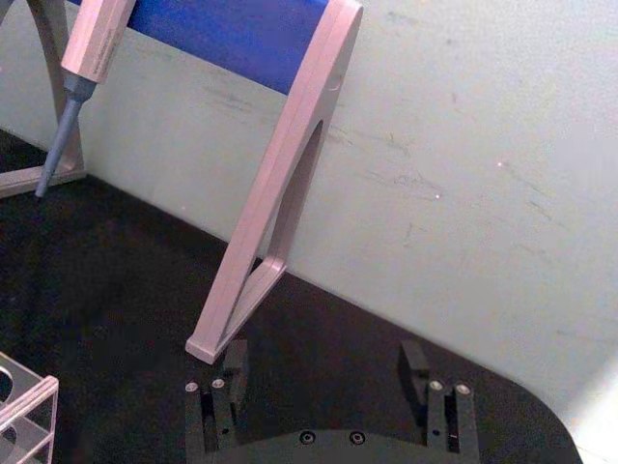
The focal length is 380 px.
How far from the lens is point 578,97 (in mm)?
322

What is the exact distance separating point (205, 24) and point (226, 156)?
17.4cm

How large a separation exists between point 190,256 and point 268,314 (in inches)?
4.31

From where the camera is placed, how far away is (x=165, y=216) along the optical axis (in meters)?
0.458

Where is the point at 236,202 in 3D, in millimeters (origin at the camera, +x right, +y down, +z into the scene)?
(-82, -35, 445)

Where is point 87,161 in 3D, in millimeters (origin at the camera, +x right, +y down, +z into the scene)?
(-278, -89, 479)

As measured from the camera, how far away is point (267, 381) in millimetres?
300

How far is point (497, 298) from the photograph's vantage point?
400mm

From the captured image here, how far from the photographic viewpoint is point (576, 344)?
0.395 metres

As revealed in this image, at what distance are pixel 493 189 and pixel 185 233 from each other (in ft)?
1.093

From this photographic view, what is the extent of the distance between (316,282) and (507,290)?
20.5 cm

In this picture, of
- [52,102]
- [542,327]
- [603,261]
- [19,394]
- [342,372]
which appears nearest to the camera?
[19,394]

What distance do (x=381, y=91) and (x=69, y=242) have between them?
0.330m

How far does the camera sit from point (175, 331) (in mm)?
311

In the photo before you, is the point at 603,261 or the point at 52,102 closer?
the point at 603,261

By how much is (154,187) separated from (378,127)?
27.9cm

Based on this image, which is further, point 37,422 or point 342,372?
point 342,372

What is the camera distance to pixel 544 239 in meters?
0.369

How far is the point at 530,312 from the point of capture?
396mm

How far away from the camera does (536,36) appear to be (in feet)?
1.033

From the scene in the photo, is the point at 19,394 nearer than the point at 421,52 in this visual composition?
Yes

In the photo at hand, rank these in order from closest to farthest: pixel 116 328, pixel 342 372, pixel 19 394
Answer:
pixel 19 394, pixel 116 328, pixel 342 372

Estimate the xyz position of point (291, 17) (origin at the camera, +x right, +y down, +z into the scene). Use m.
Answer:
(-0.010, -0.144, 0.253)
